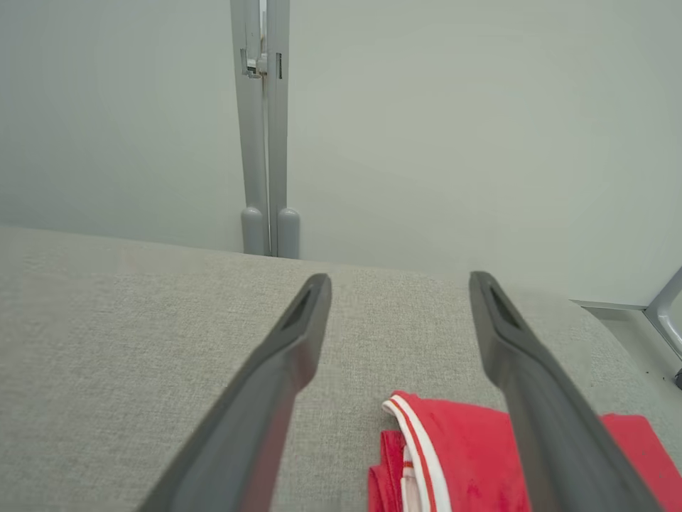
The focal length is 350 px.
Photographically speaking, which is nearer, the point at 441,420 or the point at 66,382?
the point at 441,420

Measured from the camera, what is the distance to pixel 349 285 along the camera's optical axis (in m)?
0.333

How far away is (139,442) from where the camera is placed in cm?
19.9

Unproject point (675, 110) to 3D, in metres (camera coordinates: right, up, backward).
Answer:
(0.560, 0.246, -0.506)

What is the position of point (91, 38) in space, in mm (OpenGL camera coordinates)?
(-339, 297, -502)

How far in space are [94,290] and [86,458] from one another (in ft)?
0.458

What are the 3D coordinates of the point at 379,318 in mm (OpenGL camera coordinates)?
(33, -54, -297)

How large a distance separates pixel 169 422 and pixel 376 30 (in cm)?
51.4

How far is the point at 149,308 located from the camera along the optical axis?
0.917 feet

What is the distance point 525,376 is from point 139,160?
674 millimetres

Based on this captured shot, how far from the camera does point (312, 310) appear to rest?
95 millimetres

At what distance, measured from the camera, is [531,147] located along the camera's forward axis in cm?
56.2

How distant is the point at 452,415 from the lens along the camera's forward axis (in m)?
0.209

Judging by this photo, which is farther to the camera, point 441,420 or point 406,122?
point 406,122

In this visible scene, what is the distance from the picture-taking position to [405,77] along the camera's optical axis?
51.5 cm

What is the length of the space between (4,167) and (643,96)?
105.5 cm

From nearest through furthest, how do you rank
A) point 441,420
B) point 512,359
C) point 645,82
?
point 512,359, point 441,420, point 645,82

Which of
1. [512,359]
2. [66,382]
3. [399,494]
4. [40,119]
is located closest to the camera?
[512,359]

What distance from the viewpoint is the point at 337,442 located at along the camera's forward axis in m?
0.208

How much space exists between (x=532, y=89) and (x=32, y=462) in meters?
0.665

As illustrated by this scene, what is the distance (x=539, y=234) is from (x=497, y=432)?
57.6 cm

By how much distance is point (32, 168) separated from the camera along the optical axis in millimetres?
622

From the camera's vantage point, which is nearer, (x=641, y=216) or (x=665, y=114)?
(x=665, y=114)
